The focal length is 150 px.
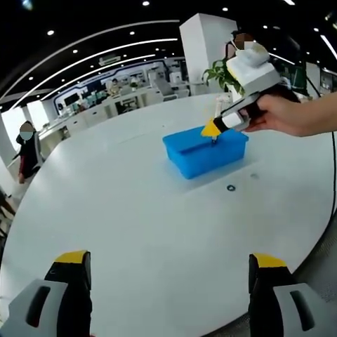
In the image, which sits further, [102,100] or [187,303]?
[102,100]

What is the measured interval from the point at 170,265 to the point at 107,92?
18.429ft

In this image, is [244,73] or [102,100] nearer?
[244,73]

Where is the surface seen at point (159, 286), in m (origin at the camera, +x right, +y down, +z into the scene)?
(-0.013, 0.146, 0.141)

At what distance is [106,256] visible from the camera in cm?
18.5

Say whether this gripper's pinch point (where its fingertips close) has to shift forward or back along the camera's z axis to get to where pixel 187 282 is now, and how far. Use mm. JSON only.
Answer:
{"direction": "forward", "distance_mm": 31}

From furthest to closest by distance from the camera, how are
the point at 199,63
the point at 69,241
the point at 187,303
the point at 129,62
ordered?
the point at 129,62 → the point at 199,63 → the point at 69,241 → the point at 187,303

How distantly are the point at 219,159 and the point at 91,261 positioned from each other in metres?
0.303

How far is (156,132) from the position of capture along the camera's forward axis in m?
0.539

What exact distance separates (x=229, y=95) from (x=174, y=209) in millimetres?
846

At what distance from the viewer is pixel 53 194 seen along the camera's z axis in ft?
1.165

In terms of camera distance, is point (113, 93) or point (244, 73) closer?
point (244, 73)

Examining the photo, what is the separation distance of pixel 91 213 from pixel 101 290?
0.535 feet

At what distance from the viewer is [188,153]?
14.48 inches

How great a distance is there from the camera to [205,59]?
2.366 metres

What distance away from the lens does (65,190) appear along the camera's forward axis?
35.6 cm

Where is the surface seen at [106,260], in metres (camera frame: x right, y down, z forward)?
(-0.097, 0.138, 0.180)

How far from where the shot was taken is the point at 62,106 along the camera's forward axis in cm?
404.7

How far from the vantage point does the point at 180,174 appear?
313mm

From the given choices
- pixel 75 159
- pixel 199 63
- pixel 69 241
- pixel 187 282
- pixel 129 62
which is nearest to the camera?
pixel 187 282

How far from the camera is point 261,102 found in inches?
6.83

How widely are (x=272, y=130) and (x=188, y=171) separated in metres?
0.389

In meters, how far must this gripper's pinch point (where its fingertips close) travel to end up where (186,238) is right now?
0.091

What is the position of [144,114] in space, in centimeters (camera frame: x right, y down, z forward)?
(-14.3, -32.6, 83.1)

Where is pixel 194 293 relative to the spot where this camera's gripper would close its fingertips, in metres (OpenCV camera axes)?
(0.025, 0.078, 0.016)

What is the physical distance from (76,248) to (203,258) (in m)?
0.219

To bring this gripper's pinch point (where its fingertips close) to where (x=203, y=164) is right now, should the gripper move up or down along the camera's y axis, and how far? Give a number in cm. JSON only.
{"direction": "up", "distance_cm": 7.7}
